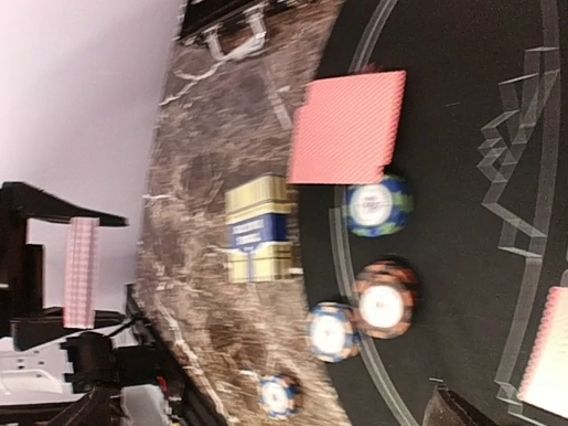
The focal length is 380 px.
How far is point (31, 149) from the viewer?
52.9cm

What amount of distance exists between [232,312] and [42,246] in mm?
205

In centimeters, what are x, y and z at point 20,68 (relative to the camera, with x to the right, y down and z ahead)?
(-43.0, -24.3, 48.7)

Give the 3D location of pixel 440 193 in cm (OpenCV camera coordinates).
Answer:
(9.3, -1.2, 21.1)

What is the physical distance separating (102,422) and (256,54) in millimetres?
376

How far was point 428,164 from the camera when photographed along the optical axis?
0.218 meters

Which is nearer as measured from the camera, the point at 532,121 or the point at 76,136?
the point at 532,121

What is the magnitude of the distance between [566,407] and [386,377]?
0.119m

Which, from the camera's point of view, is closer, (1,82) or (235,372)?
(235,372)

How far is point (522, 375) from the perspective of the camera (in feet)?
0.521

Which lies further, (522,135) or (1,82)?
(1,82)

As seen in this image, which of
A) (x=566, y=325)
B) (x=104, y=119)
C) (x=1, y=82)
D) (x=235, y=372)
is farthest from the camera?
(x=104, y=119)

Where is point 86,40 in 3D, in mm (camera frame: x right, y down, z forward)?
(-335, -301, 543)

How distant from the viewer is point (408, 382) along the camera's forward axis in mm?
214

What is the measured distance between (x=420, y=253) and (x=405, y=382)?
83 millimetres

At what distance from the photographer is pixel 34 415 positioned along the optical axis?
0.578 meters

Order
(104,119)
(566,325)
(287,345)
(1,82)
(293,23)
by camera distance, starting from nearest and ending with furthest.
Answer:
(566,325), (287,345), (293,23), (1,82), (104,119)

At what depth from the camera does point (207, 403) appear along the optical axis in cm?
41.3

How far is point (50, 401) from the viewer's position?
0.627 metres

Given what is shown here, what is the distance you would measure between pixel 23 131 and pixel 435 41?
60.8 cm

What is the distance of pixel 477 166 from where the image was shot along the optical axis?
193 millimetres

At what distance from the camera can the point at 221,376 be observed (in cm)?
39.2

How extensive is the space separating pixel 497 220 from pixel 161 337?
49.9cm
